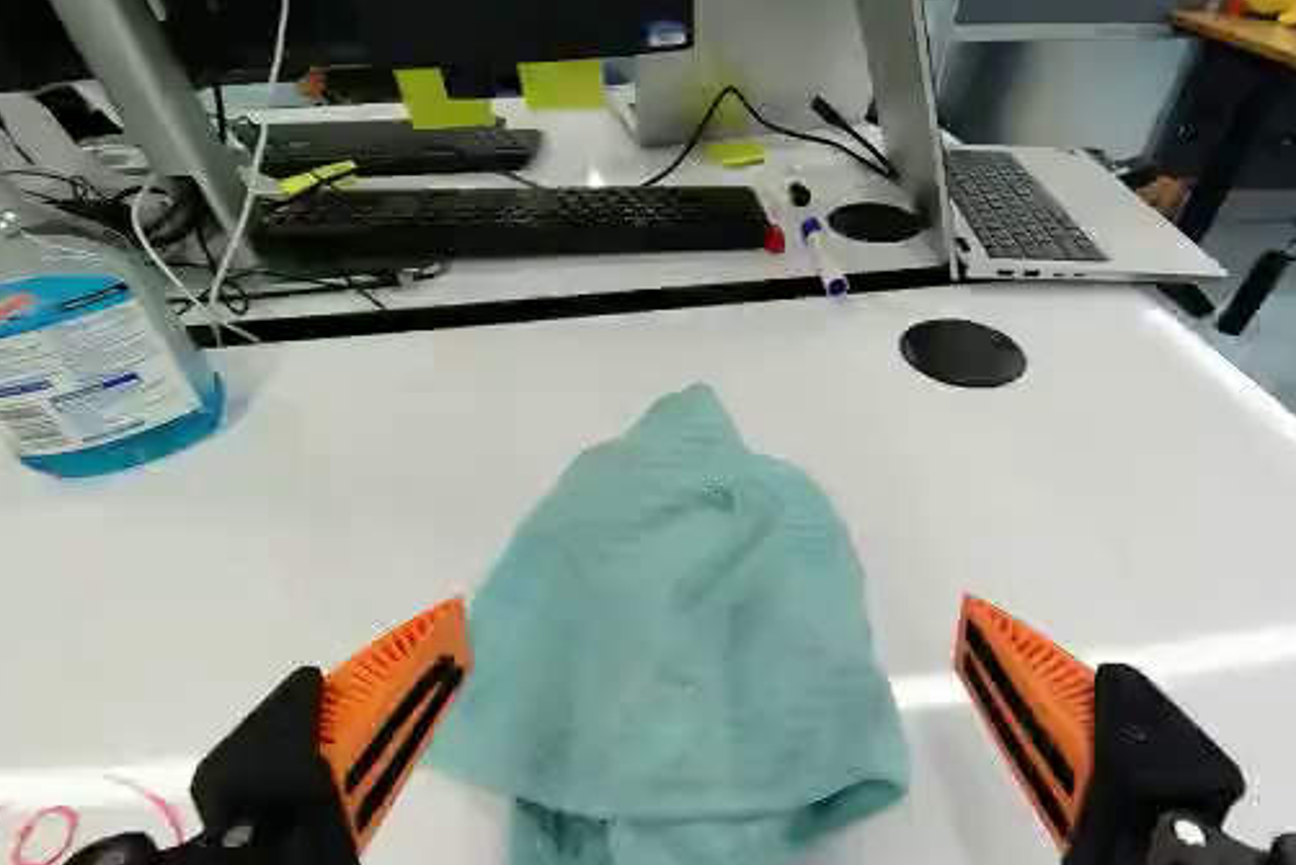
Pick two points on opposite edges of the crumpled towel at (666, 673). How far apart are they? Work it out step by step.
Actual span ~ 18.8 cm
Edges: (489, 791), (853, 551)
Span in the image = sqrt((853 - 489)**2 + (791 - 551)**2) = 436 px
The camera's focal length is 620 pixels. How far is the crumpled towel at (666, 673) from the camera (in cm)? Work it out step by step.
Depth = focal length * actual span / span in the image = 620 * 18.8 / 436 = 26.7 cm
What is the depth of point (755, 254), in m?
0.567
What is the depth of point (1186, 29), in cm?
150.9
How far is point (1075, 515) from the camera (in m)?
0.348
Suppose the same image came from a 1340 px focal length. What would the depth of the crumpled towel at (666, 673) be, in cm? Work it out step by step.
Depth = focal length * actual span / span in the image = 1340 * 18.8 / 436 = 57.8 cm
